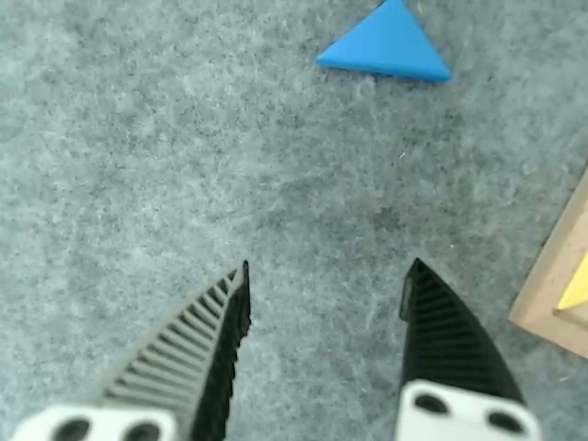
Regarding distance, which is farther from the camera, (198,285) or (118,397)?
(198,285)

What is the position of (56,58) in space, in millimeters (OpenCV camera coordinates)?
(-77, -53, 141)

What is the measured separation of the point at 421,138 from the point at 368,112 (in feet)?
0.069

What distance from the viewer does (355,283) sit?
0.509 feet

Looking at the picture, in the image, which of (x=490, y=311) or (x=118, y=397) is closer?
(x=118, y=397)

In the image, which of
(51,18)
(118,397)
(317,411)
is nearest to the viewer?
(118,397)

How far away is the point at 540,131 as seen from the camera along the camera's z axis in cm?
15.1

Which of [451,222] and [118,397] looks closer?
[118,397]

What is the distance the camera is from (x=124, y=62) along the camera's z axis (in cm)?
14.3

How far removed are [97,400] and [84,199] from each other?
3.44 inches

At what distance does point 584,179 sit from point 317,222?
0.323 feet

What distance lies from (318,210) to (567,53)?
0.104 m

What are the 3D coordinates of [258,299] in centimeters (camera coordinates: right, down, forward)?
(-1.0, 3.1, 15.5)

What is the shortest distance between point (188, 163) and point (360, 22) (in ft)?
0.245

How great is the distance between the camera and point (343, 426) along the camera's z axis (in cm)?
16.3

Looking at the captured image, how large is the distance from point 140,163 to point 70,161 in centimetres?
2.3

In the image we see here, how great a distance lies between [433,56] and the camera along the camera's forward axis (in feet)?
0.455

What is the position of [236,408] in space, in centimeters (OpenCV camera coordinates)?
(-1.8, 7.3, 16.0)

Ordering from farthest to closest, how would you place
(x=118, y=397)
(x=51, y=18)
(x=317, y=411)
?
(x=317, y=411) → (x=51, y=18) → (x=118, y=397)

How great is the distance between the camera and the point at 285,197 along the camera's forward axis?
0.150 metres

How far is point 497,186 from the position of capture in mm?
152

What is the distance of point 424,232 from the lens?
0.153m

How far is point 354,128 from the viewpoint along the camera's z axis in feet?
0.490
